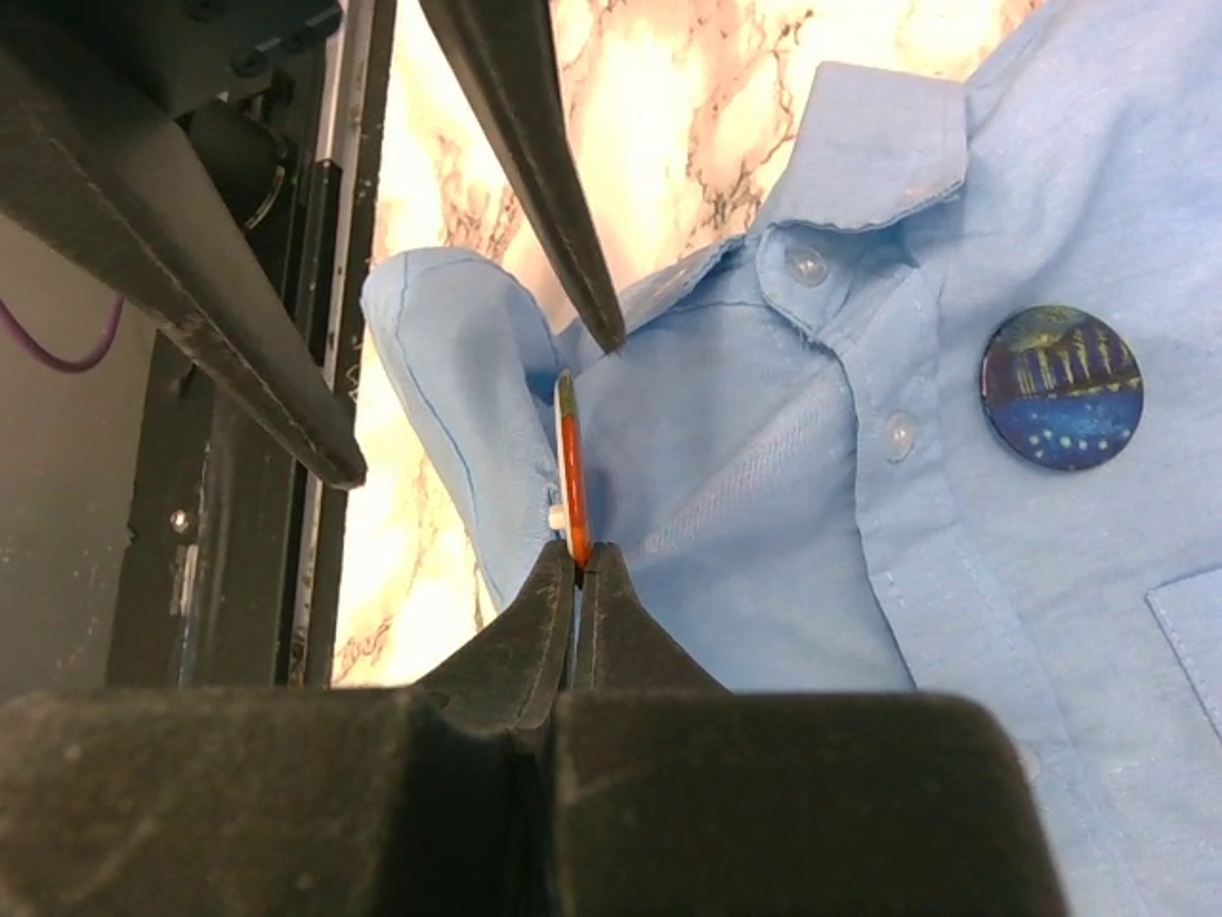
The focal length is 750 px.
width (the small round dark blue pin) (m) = 0.04
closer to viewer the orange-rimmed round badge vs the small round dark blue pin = orange-rimmed round badge
